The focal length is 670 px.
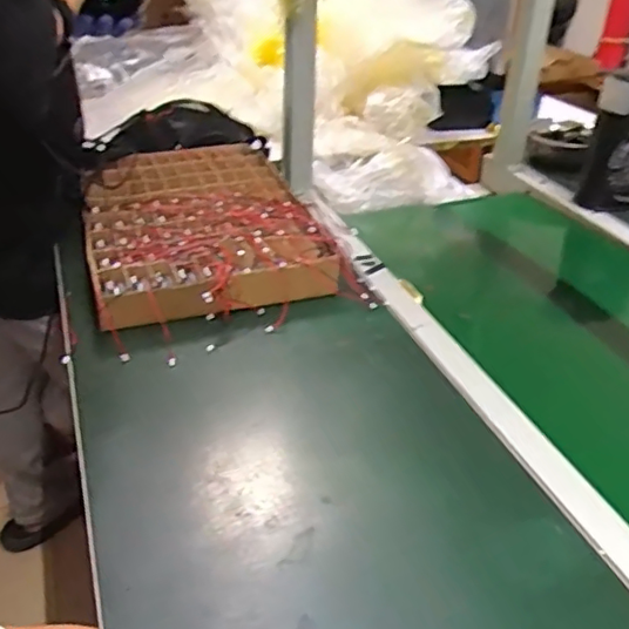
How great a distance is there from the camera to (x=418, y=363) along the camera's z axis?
2.535 ft

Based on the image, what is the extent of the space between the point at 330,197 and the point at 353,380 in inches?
21.81

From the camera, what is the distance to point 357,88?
56.67 inches

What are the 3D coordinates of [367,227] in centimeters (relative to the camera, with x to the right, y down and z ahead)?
(10.3, -16.9, 129.7)

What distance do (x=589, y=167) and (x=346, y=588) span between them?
906mm

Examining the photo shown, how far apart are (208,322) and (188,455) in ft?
0.77

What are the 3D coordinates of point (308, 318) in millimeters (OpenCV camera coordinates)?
(-8, 5, 863)

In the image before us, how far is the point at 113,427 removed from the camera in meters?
0.72

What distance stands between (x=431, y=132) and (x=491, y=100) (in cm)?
14.2

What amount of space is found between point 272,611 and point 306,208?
0.66 meters

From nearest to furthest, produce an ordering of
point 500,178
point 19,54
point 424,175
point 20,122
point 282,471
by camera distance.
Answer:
point 282,471
point 19,54
point 20,122
point 424,175
point 500,178

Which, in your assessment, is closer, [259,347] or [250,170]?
[259,347]

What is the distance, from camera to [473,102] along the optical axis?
1510mm

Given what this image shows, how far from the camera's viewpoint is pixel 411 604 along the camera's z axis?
0.54m

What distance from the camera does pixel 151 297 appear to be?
33.03 inches

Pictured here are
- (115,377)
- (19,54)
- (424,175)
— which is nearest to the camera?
(115,377)

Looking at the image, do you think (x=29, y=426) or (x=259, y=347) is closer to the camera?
(x=259, y=347)

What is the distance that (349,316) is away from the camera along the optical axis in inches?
33.76

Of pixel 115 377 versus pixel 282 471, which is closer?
pixel 282 471

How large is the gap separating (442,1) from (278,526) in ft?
3.77

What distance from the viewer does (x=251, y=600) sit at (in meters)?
0.53

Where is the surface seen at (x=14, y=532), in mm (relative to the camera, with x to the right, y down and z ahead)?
(-671, 487, 1504)

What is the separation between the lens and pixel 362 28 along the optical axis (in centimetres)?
133.4
